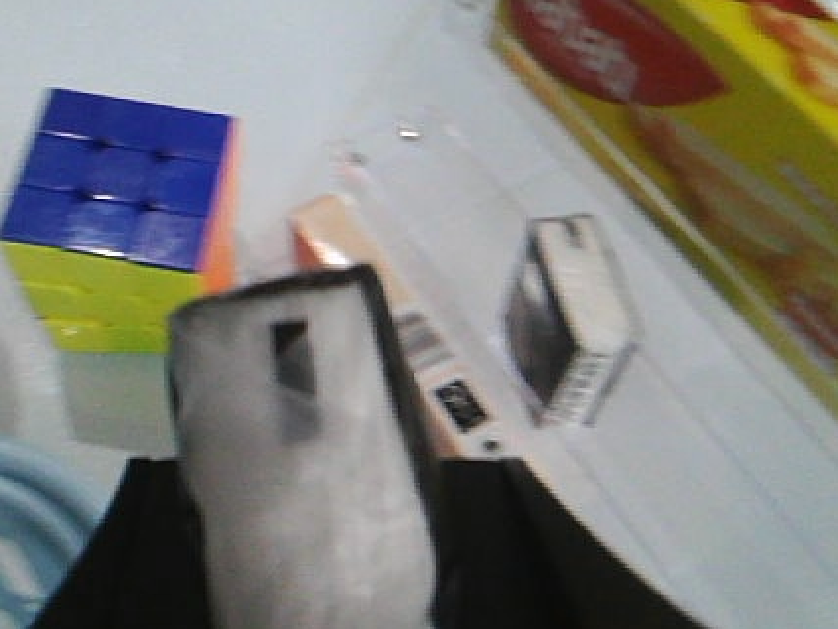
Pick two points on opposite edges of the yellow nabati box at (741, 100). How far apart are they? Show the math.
Actual size ≈ 9.0 cm
Opposite edges: (635, 200), (832, 16)
Size in pixels = √((832 - 635)² + (200 - 16)²) = 270 px
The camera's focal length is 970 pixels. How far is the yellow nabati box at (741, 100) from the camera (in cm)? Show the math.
Depth = focal length × actual size / size in pixels = 970 × 9.0 / 270 = 32.3 cm
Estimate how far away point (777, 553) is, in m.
0.449
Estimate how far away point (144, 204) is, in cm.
41.9
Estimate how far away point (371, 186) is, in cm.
54.7
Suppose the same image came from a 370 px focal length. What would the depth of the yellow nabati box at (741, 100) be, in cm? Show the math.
Depth = focal length × actual size / size in pixels = 370 × 9.0 / 270 = 12.3 cm
